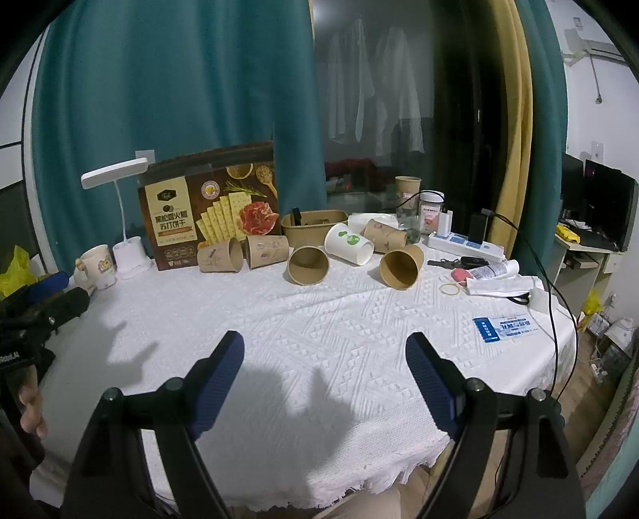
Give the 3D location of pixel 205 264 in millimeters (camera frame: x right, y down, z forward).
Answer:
(-247, -8, 473)

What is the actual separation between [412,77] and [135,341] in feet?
5.30

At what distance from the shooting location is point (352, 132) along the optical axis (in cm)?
99.5

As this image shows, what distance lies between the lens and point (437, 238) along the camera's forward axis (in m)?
0.53

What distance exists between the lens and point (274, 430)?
0.20 m

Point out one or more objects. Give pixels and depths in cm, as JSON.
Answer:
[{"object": "blue card", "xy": [505, 327], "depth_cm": 29.0}, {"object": "upright cup", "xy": [407, 191], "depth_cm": 61.4}, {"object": "brown paper bowl", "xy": [314, 228], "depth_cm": 55.9}, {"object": "white cup", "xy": [348, 249], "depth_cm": 47.3}, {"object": "power strip", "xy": [465, 244], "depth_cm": 48.9}]

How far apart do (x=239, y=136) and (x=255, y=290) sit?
1.367 ft

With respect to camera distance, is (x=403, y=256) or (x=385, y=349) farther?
(x=403, y=256)

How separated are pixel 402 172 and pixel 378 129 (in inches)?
11.09

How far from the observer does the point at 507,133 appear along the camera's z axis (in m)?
0.63

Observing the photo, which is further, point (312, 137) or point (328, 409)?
point (312, 137)

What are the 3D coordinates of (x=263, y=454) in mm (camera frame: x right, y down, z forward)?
(-57, 178, 179)

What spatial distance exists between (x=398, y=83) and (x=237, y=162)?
1.17 metres

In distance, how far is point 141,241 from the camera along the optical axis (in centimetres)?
53.4

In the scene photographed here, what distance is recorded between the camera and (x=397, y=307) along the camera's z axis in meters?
0.37

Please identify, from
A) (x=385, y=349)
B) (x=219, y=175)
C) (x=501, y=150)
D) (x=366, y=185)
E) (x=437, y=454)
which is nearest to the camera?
(x=437, y=454)

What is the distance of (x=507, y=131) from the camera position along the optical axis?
2.044 feet

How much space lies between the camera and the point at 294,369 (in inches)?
10.88
